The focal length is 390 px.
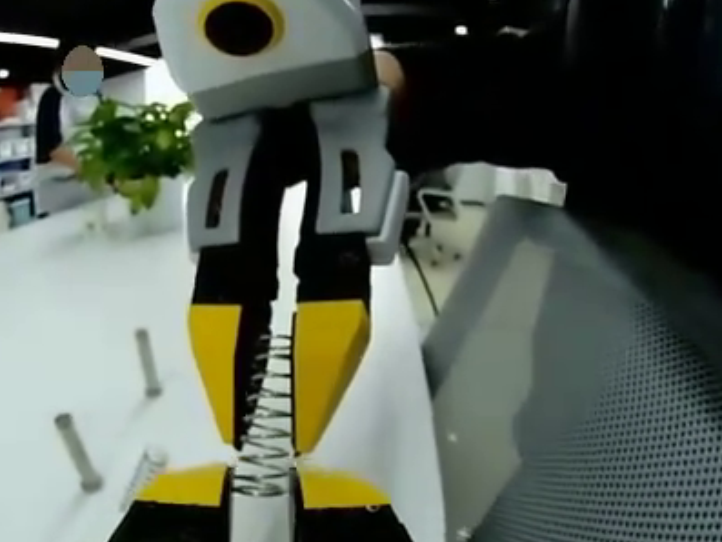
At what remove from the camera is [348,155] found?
0.446 feet

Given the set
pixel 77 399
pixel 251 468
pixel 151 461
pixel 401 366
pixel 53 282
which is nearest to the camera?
pixel 251 468

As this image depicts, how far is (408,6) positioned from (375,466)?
4781 millimetres

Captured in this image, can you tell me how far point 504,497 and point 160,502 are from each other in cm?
19.6

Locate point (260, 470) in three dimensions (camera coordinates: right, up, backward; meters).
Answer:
(-0.030, -0.065, -0.110)

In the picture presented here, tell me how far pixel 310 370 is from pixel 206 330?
3.8cm

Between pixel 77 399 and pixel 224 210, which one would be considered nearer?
pixel 224 210

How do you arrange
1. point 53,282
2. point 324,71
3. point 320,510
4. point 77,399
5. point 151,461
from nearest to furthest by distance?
point 320,510 < point 324,71 < point 151,461 < point 77,399 < point 53,282

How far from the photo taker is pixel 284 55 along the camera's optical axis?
12.1cm

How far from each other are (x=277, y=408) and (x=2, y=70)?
566.5 cm

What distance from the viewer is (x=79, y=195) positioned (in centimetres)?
118.3

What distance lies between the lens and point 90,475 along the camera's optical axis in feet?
0.537

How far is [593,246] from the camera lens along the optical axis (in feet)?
0.698

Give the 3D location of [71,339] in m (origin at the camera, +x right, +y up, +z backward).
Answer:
(-0.313, -0.075, -0.331)

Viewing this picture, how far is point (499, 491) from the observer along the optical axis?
194 millimetres

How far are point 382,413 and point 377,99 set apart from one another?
0.220m

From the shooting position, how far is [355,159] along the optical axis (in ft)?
0.442

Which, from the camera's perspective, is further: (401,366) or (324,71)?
(401,366)

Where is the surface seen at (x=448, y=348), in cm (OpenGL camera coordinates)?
(8.1, -6.9, -34.2)

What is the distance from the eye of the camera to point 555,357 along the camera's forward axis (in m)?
0.210

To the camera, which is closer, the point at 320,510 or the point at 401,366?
the point at 320,510

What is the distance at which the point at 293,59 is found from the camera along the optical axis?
0.123m

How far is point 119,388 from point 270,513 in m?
0.181
